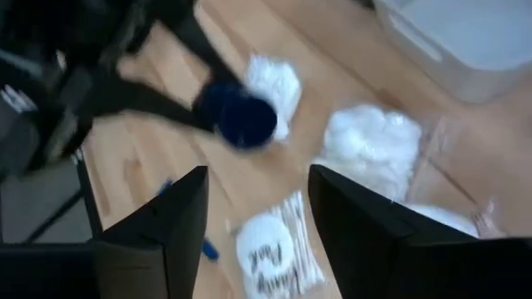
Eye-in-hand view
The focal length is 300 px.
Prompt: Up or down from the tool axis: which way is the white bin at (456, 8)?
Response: Up.

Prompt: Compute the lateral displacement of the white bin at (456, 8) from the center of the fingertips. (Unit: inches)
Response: Right 7.8 in.

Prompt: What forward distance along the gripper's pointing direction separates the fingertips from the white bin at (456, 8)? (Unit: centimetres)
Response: 21.2 cm.

